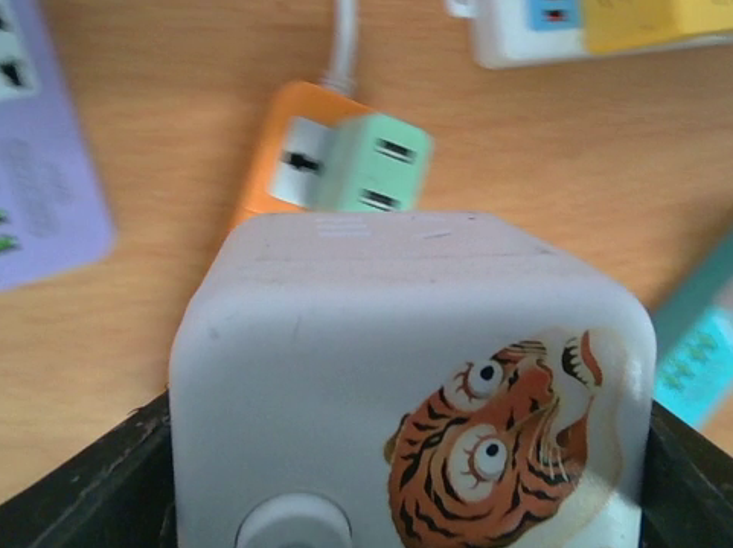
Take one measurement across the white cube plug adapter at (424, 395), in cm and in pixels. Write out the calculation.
Real size ≈ 5.5 cm
Edge pixels: (169, 395), (651, 395)
Size in pixels = 651 - 169 = 482 px
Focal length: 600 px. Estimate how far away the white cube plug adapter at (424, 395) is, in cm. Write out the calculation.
Depth = focal length · real size / size in pixels = 600 · 5.5 / 482 = 6.8 cm
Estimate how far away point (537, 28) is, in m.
0.275
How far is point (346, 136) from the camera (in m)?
0.214
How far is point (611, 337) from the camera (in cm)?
6.8
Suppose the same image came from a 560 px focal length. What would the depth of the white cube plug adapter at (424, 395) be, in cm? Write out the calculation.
Depth = focal length · real size / size in pixels = 560 · 5.5 / 482 = 6.4 cm
